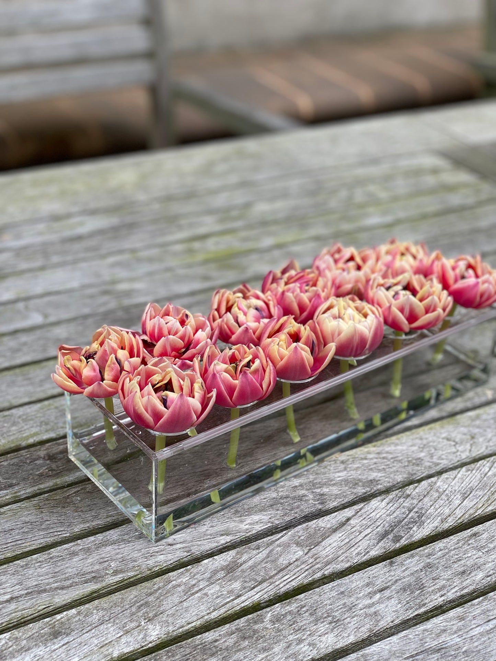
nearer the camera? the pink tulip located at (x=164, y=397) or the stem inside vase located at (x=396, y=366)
the pink tulip
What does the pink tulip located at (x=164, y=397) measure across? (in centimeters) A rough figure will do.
approx. 6 cm
